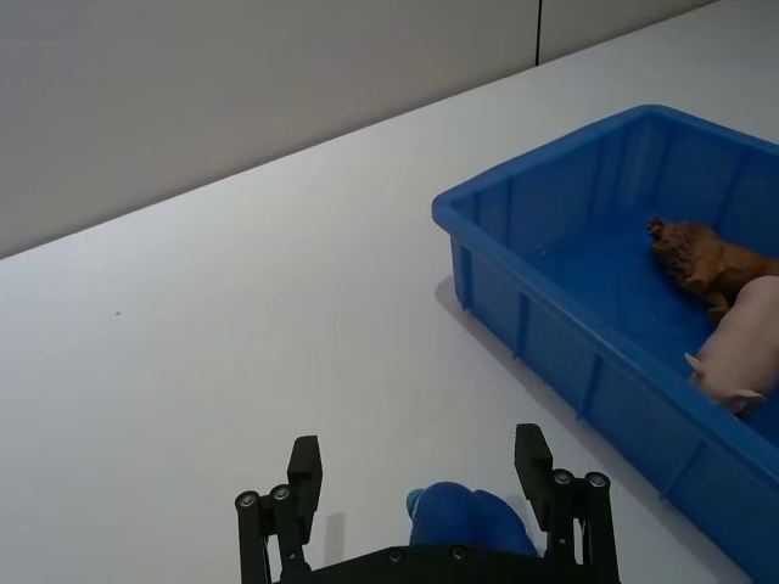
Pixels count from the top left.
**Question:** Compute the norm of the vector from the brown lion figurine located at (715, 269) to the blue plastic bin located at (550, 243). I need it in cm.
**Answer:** The vector from the brown lion figurine located at (715, 269) to the blue plastic bin located at (550, 243) has a length of 9.5 cm.

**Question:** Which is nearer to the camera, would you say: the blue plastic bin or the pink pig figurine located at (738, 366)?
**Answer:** Of the two, the blue plastic bin and the pink pig figurine located at (738, 366), the one nearest the camera is the pink pig figurine.

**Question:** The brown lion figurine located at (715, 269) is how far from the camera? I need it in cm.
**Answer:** The brown lion figurine located at (715, 269) has a depth from the camera of 24.7 cm.

